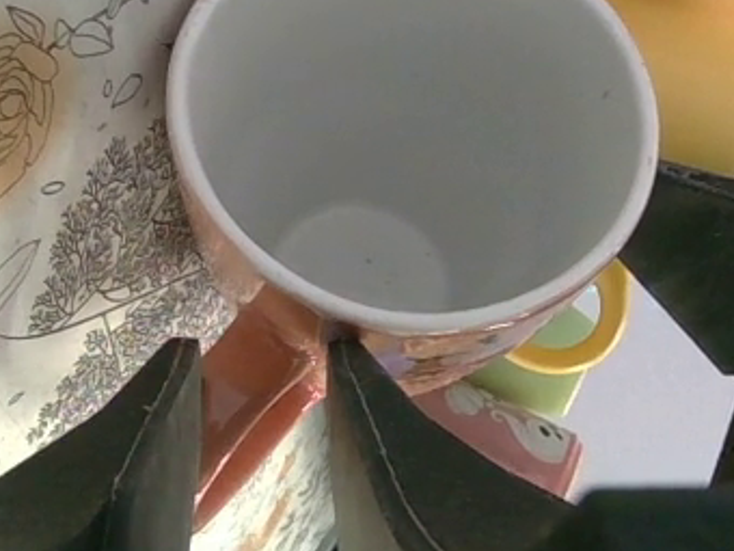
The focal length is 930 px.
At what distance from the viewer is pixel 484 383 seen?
0.557 meters

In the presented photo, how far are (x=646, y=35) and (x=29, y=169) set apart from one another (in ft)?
0.480

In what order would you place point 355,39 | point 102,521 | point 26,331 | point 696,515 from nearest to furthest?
point 696,515
point 102,521
point 26,331
point 355,39

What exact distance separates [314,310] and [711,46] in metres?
0.125

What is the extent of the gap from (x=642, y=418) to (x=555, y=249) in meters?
0.786

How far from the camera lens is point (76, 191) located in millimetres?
153

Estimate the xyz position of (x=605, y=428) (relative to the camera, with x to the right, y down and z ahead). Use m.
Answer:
(0.228, 0.147, 0.933)

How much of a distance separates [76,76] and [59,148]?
12mm

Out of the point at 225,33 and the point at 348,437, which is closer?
the point at 348,437

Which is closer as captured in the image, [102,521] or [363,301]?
[102,521]

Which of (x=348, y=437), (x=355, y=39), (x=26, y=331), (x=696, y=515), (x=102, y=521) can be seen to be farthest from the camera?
(x=355, y=39)

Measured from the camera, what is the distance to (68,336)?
0.563ft

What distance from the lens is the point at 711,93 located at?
0.697 feet

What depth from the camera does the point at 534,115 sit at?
0.181 meters

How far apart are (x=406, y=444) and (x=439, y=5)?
0.352 feet

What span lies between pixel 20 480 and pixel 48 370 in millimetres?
89

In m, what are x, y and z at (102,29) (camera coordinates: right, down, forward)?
(-0.042, -0.039, 0.141)

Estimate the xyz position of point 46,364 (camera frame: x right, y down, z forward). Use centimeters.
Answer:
(-6.0, 1.6, 16.9)

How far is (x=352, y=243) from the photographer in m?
0.202

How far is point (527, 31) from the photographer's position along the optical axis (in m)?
0.175

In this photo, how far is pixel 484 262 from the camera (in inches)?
7.62

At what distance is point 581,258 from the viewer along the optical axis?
166mm

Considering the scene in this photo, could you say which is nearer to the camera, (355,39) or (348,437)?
(348,437)
